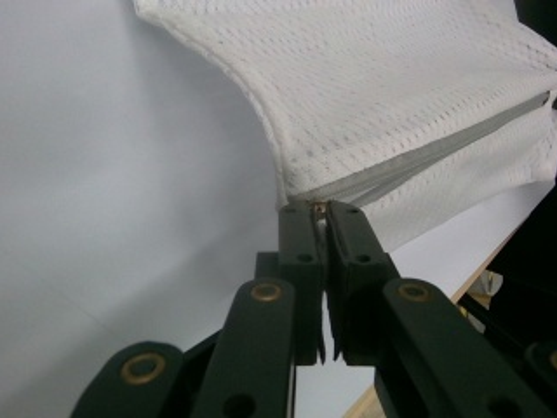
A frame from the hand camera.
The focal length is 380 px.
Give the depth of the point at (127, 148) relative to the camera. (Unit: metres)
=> Roughly 0.154 m.
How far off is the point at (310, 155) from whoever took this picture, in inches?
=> Roughly 5.6 in.
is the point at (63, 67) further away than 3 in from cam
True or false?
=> True.
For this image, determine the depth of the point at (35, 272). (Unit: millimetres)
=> Roughly 134 mm.
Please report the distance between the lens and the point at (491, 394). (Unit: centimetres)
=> Roughly 4.7 cm.
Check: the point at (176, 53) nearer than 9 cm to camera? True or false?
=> False.
